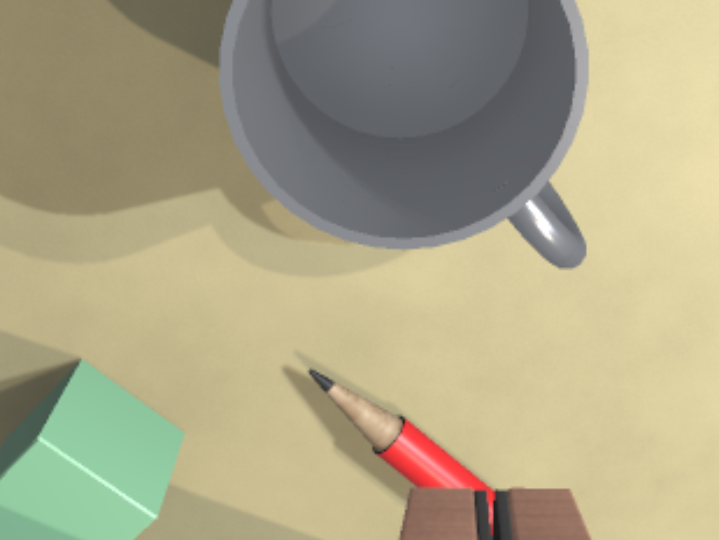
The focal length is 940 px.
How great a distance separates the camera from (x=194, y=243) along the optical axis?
1.060ft

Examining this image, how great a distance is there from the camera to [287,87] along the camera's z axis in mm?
282

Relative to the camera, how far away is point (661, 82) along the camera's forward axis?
29.3 centimetres

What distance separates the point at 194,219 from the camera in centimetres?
31.9

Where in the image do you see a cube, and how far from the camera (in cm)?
[75, 480], 31.0 cm

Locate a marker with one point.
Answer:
(401, 443)

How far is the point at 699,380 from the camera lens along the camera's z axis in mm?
342

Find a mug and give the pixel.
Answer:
[408, 68]

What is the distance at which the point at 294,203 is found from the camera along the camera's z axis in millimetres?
227

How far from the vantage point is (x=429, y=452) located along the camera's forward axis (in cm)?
34.3
